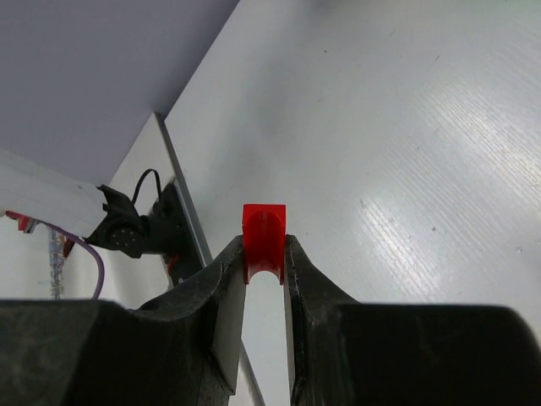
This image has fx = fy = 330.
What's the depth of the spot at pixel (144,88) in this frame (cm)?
approximately 66.0 centimetres
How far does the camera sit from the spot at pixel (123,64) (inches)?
approximately 24.0 inches
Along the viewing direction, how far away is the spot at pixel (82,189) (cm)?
approximately 43.4 centimetres
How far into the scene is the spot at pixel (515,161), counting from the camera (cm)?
approximately 26.1 centimetres
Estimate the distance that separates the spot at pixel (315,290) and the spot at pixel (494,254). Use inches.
approximately 9.5 inches
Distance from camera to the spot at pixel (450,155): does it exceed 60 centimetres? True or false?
false
